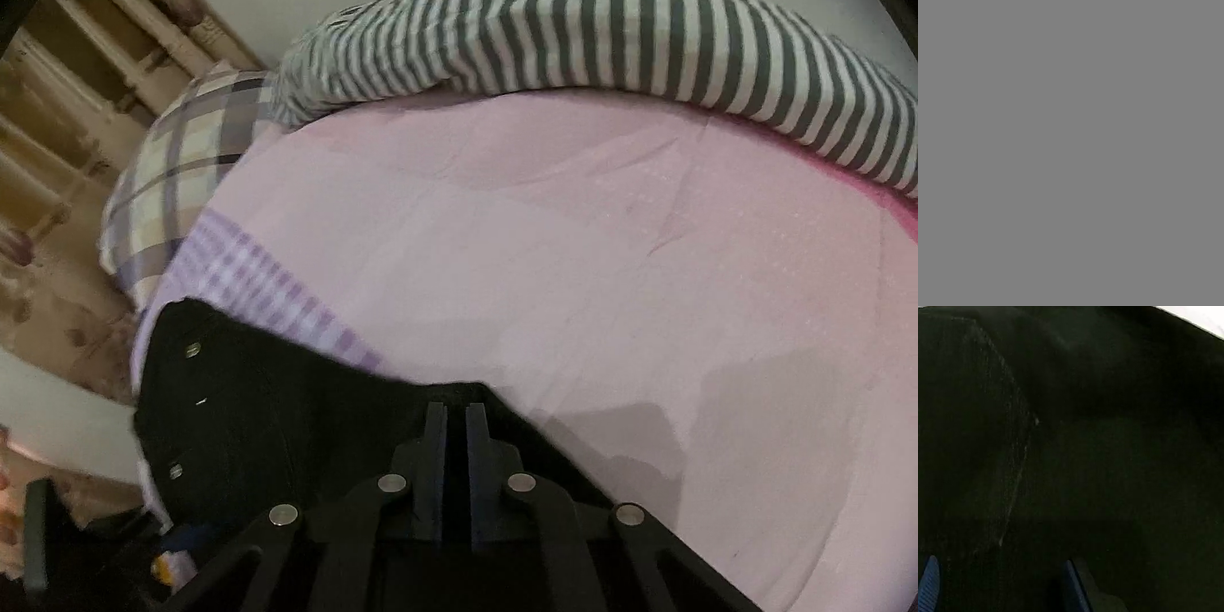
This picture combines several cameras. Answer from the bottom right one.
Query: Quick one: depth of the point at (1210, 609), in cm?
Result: approx. 13.8 cm
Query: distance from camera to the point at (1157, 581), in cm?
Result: approx. 13.7 cm
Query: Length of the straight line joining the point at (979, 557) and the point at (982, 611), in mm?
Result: approx. 20 mm
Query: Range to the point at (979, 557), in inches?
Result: approx. 4.7 in
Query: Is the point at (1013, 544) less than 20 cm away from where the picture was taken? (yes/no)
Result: yes
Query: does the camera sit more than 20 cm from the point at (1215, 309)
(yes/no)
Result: yes
